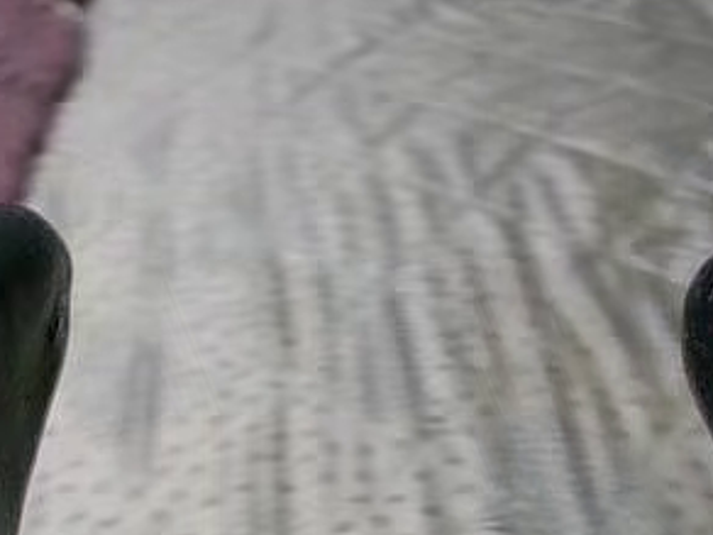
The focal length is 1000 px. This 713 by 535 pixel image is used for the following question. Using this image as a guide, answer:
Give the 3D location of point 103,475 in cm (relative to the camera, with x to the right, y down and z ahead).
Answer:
(-13.0, 10.6, 51.2)

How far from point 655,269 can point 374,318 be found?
0.560 ft

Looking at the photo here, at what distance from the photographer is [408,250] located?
62.9cm

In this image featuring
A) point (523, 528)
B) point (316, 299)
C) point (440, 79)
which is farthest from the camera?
point (440, 79)

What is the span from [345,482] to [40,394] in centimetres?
41.5

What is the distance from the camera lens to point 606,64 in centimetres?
78.1

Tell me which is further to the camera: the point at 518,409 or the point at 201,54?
the point at 201,54

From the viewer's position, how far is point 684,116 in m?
0.719

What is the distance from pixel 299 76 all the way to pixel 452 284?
28.0 centimetres

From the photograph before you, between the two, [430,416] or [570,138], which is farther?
[570,138]

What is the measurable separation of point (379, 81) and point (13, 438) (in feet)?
2.359

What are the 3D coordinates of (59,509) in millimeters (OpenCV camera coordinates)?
(-149, 121, 498)

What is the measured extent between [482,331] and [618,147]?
0.206 meters

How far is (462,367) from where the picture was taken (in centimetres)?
55.0

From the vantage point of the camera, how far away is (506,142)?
0.711m

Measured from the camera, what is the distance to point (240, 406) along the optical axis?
0.540 m

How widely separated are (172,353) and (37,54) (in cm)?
37.5

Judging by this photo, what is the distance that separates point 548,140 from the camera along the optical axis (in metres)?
0.710

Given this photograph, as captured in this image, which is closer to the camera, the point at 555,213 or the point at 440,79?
the point at 555,213

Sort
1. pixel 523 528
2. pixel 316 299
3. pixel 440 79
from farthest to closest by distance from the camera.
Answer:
1. pixel 440 79
2. pixel 316 299
3. pixel 523 528

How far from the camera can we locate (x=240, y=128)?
752 millimetres

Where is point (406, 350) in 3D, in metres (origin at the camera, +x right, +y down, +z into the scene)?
(0.028, 0.046, 0.563)

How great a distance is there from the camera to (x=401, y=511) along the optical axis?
0.483 meters
